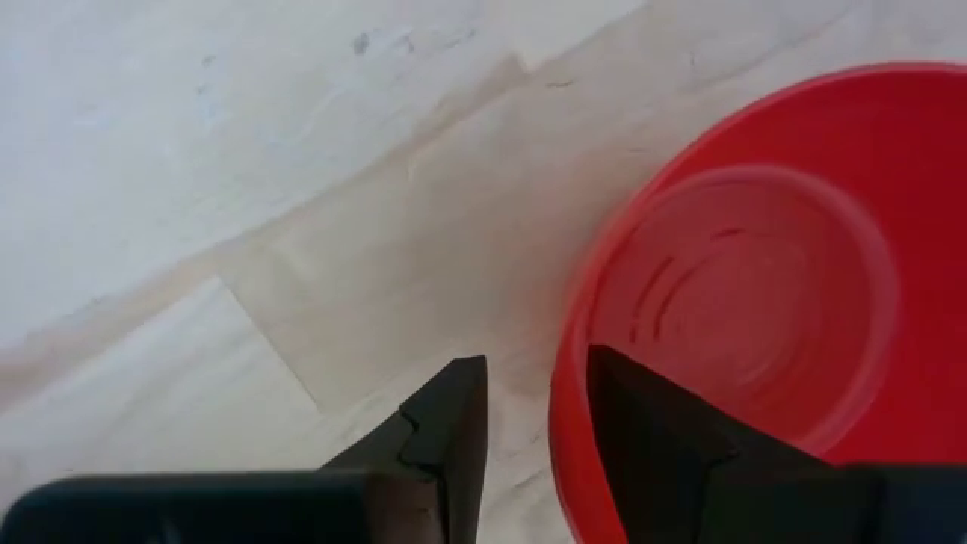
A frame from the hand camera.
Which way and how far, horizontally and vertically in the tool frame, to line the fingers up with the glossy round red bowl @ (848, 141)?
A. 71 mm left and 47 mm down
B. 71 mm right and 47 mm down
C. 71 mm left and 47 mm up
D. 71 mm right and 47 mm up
D. 71 mm right and 47 mm up
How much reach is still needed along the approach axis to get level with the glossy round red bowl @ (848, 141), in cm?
1.6 cm.
